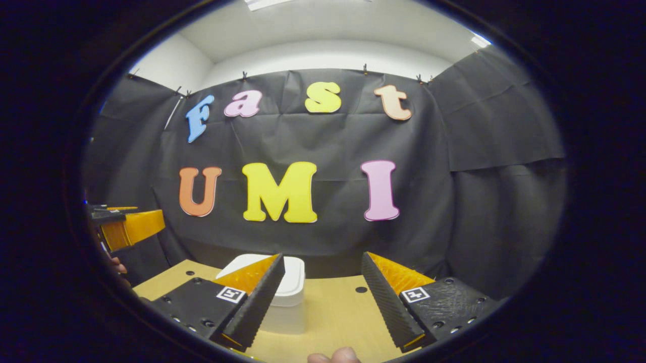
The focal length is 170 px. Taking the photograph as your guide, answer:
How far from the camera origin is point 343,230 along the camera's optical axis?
0.685 meters

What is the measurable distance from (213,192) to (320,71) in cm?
101.1

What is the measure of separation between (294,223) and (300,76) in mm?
947

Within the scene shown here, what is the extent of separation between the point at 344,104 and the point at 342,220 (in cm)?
66.4

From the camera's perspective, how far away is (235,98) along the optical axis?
744mm

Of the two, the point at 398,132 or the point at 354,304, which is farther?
the point at 398,132

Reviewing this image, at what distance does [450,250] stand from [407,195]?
1.513ft

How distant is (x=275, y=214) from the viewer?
0.686 metres

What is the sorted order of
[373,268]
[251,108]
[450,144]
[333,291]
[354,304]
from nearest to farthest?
[373,268]
[354,304]
[333,291]
[450,144]
[251,108]

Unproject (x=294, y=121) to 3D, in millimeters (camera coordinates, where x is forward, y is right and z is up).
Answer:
(742, -147, 374)

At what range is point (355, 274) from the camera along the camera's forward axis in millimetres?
706

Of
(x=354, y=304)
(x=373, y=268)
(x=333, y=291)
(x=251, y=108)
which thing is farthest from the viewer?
(x=251, y=108)

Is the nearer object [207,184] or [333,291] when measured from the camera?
[333,291]

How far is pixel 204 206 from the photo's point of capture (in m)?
0.662

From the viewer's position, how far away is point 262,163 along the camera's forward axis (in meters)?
0.706

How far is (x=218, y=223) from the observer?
0.659 m

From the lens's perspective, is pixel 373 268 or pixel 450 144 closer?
pixel 373 268

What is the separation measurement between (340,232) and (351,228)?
0.049 m

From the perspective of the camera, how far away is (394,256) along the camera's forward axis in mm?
693

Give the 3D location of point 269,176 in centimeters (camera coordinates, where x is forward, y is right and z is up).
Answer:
(70.0, -24.5, 5.6)

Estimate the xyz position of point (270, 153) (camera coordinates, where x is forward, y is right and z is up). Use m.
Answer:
(0.715, -0.250, 0.184)

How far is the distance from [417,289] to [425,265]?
87.8 centimetres

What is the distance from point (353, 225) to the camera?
2.246 feet
